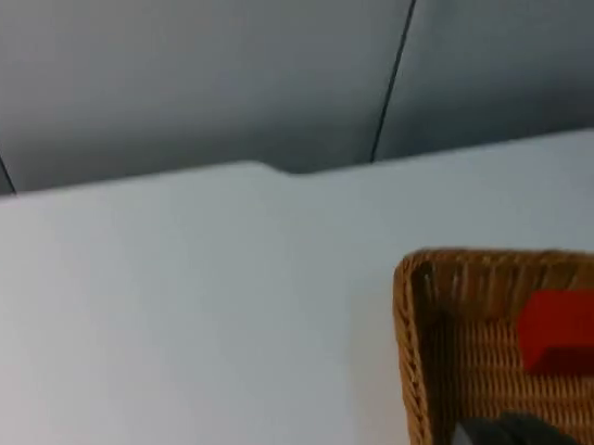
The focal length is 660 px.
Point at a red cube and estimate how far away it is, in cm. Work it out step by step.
Position in the image: (556, 330)
Opposite edges: (554, 290), (554, 374)
Span in pixels = 374 - 290 = 84 px
True span: about 6.9 cm
Distance = focal length * true span / span in pixels = 660 * 6.9 / 84 = 54.2 cm
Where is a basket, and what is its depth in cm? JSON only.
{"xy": [415, 358], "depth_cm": 50.0}
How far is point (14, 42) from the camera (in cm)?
57.8
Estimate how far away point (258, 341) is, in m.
0.589
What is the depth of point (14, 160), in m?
0.683
